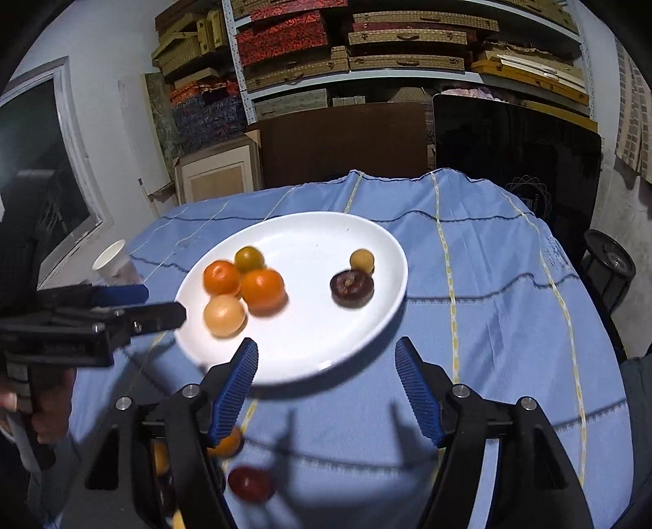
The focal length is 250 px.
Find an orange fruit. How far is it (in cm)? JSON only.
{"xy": [261, 287], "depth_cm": 23.6}
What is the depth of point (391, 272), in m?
0.25
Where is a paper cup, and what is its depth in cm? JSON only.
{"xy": [114, 265], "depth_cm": 28.3}
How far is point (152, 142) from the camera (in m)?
1.11
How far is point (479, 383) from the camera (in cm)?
14.7
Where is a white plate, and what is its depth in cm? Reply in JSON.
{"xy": [313, 333], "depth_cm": 22.7}
